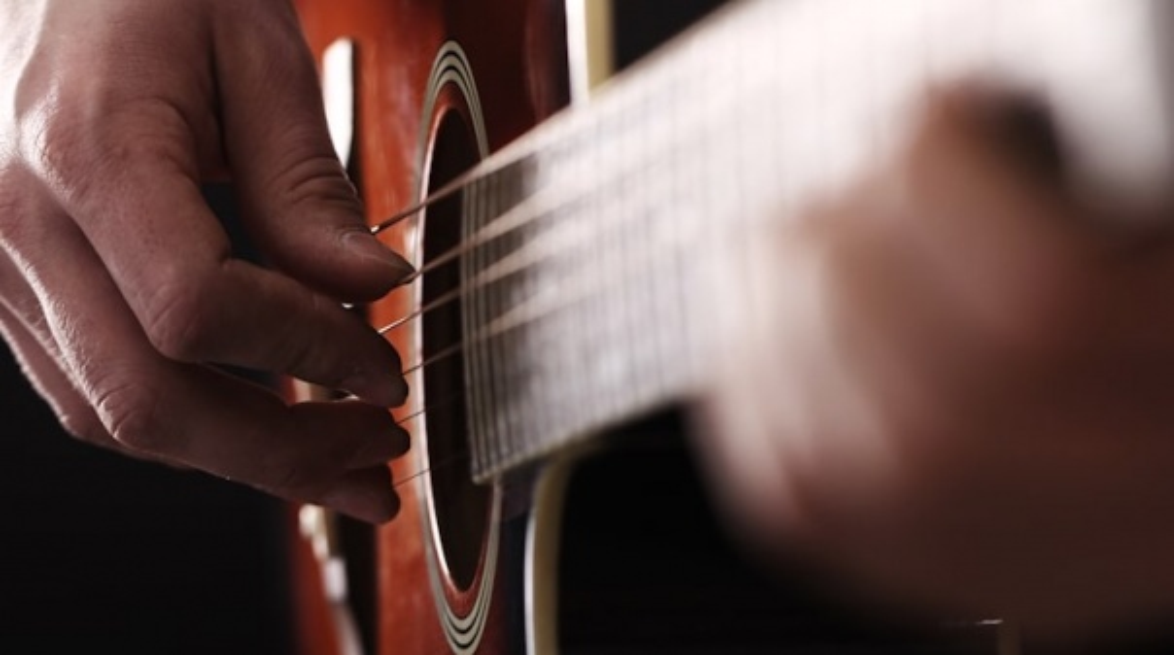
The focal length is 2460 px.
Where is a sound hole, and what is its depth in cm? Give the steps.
Position in the image: (449, 368)
Edges: (446, 115), (457, 586)
Size in pixels = sqrt((457 - 446)**2 + (586 - 115)**2) = 471 px
Physical size ~ 10.0 cm
Depth = focal length * physical size / size in pixels = 2460 * 10.0 / 471 = 52.2 cm
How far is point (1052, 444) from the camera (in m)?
0.32
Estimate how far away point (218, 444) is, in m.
0.47
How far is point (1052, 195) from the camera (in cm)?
32.3
